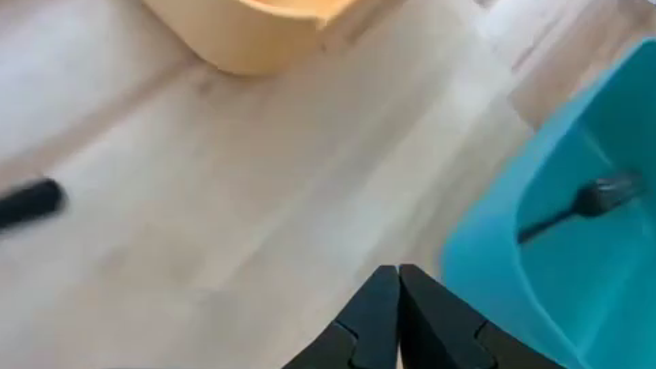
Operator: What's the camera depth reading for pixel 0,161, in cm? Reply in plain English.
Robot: The depth is 19.3 cm.
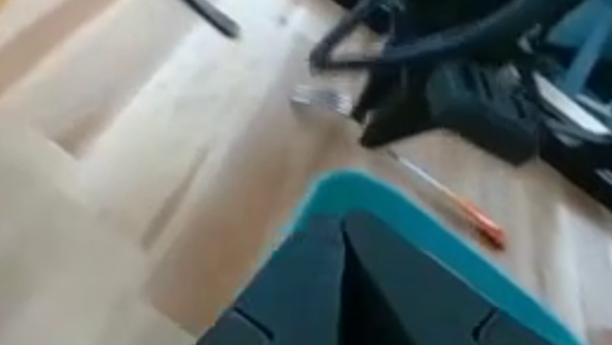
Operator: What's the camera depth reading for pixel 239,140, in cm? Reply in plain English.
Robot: The depth is 41.0 cm.
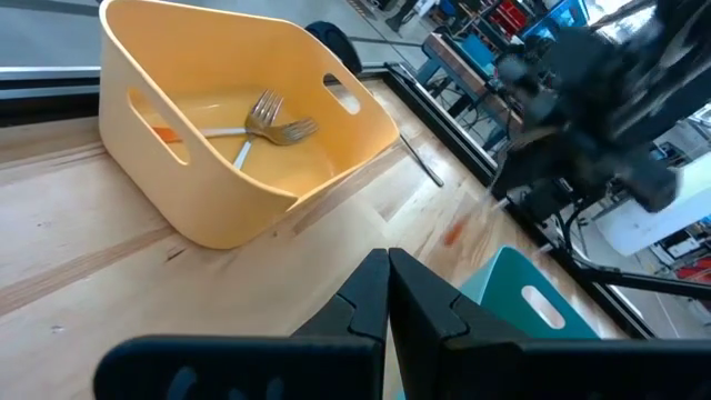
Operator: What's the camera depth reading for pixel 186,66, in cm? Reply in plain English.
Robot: The depth is 25.7 cm.
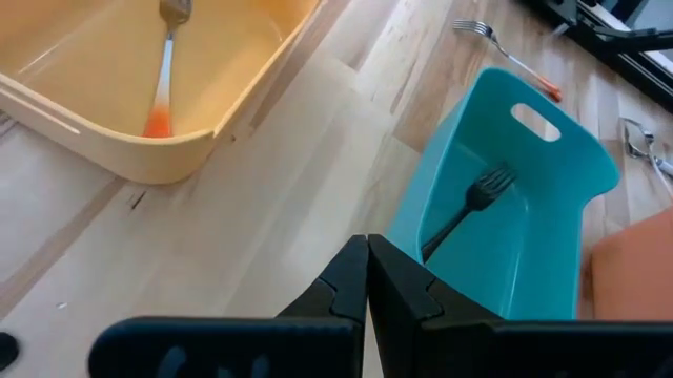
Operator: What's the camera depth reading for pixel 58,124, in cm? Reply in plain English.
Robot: The depth is 14.9 cm.
